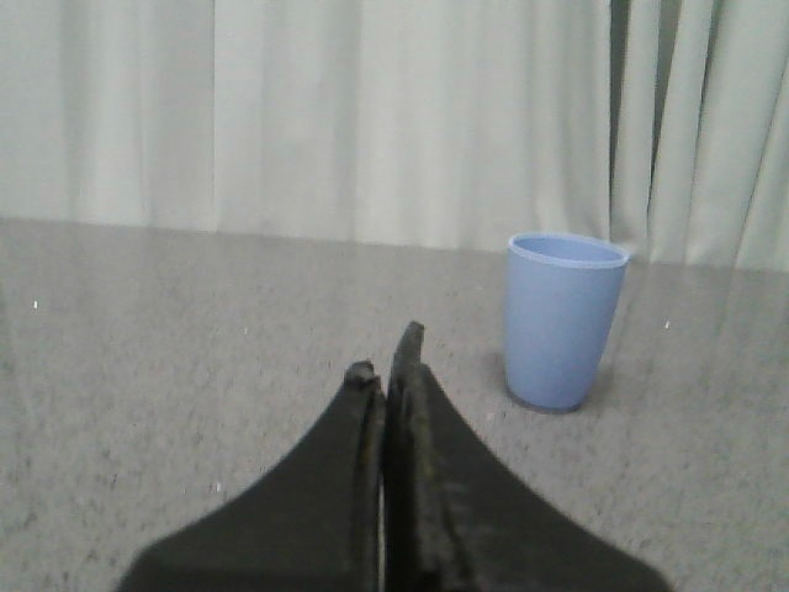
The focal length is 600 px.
Teleop here, how wide is the cup so I can set the jaws? [millimetres] Digits only.
67
Actual length of the cup, please. [millimetres] Digits only.
125
depth from camera for the cup
[millimetres] Digits only.
374
